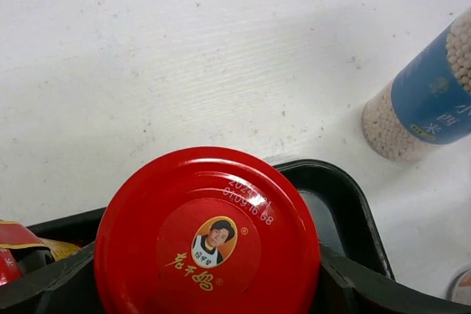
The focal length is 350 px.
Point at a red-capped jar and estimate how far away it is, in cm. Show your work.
Position in the image: (207, 255)
Opposite edges: (95, 249), (318, 271)
Apparent size = sqrt((318 - 95)^2 + (271 - 249)^2) = 224 px
Physical size: about 6.4 cm
Depth = focal length * physical size / apparent size = 350 * 6.4 / 224 = 10.0 cm
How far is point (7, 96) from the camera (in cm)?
24.5
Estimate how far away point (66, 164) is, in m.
0.24
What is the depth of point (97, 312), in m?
0.11
